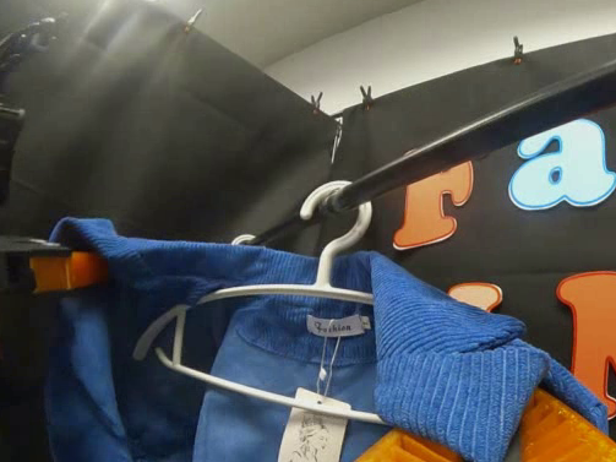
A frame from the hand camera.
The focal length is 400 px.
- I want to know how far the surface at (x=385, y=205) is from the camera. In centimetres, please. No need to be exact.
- 104 cm
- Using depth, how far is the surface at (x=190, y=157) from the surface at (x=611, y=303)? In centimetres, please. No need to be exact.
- 111 cm
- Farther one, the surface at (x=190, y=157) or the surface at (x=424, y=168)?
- the surface at (x=190, y=157)
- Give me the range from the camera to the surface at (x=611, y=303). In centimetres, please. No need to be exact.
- 49 cm
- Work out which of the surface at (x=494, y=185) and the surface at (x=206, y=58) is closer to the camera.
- the surface at (x=494, y=185)
